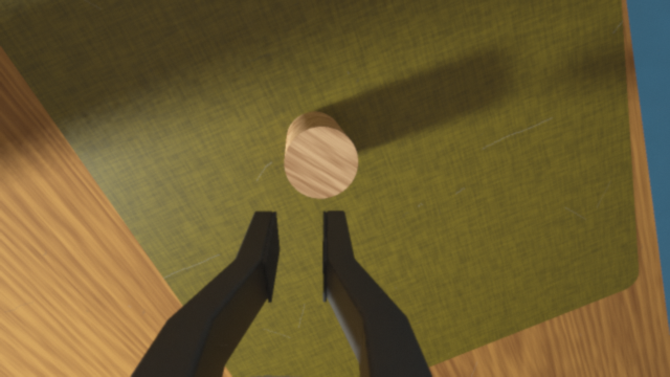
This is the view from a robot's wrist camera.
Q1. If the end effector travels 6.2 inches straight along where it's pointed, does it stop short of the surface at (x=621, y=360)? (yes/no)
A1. No.

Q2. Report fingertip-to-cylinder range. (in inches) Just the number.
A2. 1.7

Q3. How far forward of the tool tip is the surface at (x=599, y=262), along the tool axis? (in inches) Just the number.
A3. 3.8

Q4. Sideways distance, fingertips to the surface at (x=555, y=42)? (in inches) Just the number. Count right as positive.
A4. 6.5

